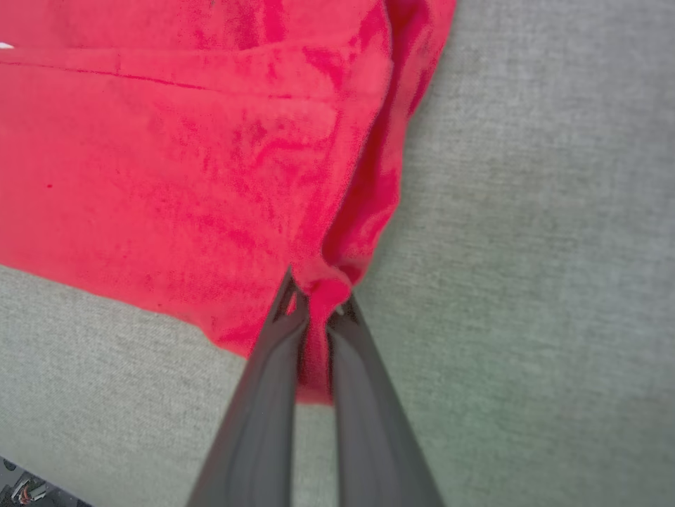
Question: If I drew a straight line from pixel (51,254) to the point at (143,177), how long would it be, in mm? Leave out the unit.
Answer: 59

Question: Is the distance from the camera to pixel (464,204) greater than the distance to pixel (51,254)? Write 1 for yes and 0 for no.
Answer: 0

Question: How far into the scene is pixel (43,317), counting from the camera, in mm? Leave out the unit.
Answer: 141

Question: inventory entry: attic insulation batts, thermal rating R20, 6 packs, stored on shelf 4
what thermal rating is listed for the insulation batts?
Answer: it's listed as R20

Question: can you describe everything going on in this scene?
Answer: a pinkish-red piece of cloth with visible seams lies on a grey, fabric-like surface. two grey gripper fingers come in from the bottom and have a fold of the cloth between their tips. a small dark area with some unclear clutter shows in the bottom left corner.

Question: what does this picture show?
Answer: it shows a gripper pinching the edge of a bright pinkish-red cloth on a grey surface.

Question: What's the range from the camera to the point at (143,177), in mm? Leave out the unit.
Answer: 121

